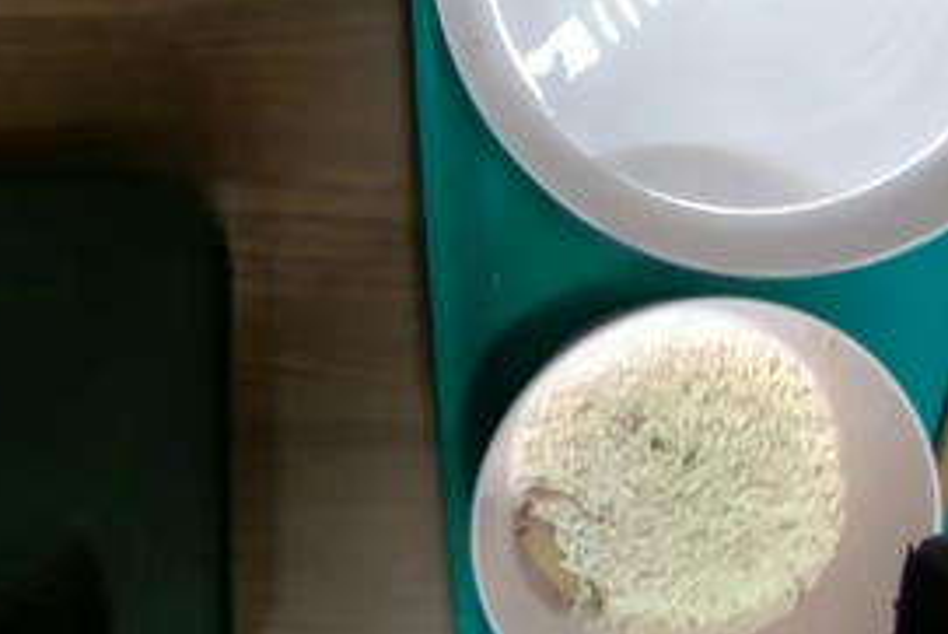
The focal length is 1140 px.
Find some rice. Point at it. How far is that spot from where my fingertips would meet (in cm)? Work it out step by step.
Where the fingertips would meet: at (495, 581), depth: about 9.5 cm
Rice: at (680, 474), depth: about 31.0 cm
Ahead = object depth - fingertip depth = 31.0 - 9.5 = 21.5 cm
Right of the fingertips: about 4.8 cm
Down from the fingertips: about 4.7 cm
Distance = sqrt(ahead^2 + right^2 + down^2) = sqrt(21.5^2 + 4.8^2 + 4.7^2) = 22.5 cm
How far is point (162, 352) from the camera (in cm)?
31.4
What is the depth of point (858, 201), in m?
0.315
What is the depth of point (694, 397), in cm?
30.8
